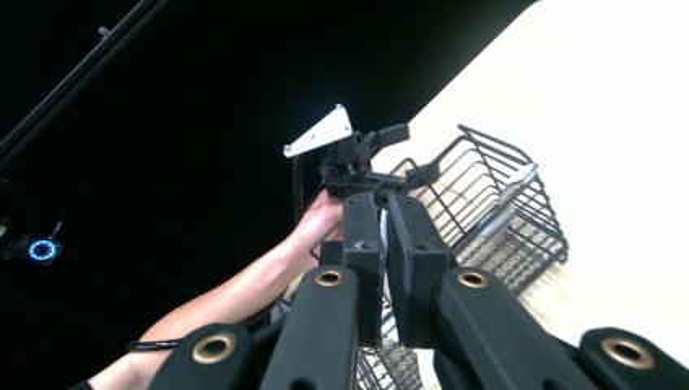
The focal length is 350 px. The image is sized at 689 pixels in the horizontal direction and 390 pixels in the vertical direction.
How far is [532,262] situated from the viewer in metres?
0.327

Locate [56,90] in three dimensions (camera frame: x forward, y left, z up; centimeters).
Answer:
(81.2, 66.7, 24.3)

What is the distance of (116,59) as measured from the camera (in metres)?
0.842

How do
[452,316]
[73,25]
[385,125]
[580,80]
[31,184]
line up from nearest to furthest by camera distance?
[452,316], [580,80], [73,25], [31,184], [385,125]

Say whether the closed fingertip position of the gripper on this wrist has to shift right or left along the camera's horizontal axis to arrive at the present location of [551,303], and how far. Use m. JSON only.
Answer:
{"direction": "right", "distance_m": 0.167}

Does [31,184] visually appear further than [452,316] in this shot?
Yes

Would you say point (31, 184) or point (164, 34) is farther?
point (31, 184)

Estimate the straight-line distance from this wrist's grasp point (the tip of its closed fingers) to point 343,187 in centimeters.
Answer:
27.5

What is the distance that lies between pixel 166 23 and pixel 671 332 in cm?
102.4

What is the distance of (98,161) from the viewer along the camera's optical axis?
37.63 inches

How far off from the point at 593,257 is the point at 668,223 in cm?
5.9

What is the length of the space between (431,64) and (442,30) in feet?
0.358

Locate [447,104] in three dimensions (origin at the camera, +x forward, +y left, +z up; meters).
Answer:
(0.541, -0.159, 0.138)

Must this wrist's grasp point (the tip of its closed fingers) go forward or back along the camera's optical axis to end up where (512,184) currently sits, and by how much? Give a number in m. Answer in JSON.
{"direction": "forward", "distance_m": 0.122}

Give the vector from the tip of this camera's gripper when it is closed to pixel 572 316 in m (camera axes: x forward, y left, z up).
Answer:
(0.171, -0.176, -0.091)

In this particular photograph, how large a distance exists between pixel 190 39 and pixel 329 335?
3.291 feet

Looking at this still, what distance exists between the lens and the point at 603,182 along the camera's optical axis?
331 millimetres

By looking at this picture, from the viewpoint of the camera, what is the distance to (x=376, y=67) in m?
1.123

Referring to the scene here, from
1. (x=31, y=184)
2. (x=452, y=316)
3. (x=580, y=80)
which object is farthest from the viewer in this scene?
(x=31, y=184)

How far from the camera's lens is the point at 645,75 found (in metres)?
0.373

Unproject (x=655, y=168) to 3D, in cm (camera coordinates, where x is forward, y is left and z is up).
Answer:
(31.2, -27.8, 2.4)

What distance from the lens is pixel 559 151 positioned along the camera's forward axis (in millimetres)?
378

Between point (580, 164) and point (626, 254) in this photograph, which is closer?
point (626, 254)

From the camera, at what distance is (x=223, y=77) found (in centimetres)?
96.4

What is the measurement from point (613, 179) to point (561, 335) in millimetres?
157

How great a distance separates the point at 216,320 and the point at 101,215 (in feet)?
2.789

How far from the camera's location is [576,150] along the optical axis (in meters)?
0.369
